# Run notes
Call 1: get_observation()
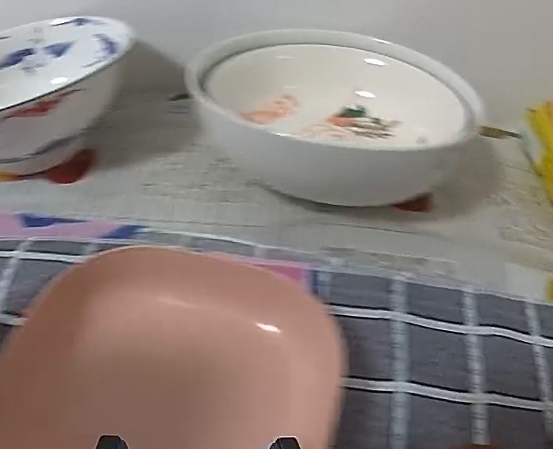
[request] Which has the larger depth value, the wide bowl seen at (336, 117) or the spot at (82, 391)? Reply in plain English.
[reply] The wide bowl seen at (336, 117), I'd say.
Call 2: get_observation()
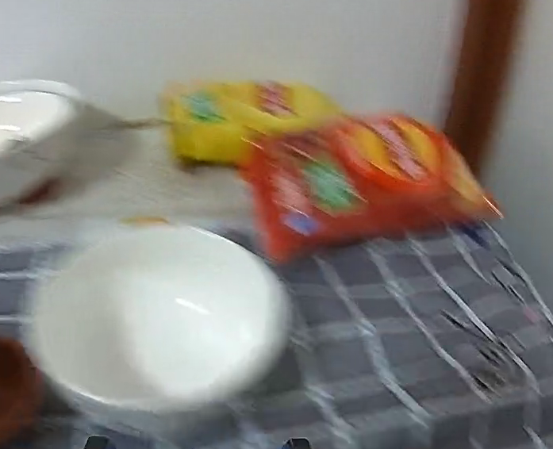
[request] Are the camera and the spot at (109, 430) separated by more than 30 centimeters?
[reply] nope
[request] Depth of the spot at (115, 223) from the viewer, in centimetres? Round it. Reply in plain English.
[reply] Estimated at 35 centimeters.
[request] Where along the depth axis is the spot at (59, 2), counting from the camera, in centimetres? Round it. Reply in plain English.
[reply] Maybe 43 centimeters.
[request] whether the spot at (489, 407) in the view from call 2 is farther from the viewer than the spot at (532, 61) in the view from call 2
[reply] nope
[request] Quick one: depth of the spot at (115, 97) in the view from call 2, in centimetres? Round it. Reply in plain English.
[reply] Around 50 centimeters.
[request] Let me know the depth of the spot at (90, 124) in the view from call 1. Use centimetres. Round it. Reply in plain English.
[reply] Estimated at 33 centimeters.
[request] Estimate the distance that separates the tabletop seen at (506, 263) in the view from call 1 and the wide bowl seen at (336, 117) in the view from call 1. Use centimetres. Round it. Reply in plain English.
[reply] They're about 17 centimeters apart.
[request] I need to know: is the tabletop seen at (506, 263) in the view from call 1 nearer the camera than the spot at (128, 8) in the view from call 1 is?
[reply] yep
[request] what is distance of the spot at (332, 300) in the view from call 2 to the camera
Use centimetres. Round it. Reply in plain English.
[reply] It's 32 centimeters away.
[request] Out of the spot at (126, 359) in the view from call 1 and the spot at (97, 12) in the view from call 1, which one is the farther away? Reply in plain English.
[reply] The spot at (97, 12) in the view from call 1 is more distant.
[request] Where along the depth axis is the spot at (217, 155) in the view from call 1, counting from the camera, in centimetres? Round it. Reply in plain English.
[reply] The spot at (217, 155) in the view from call 1 sits about 35 centimeters away.
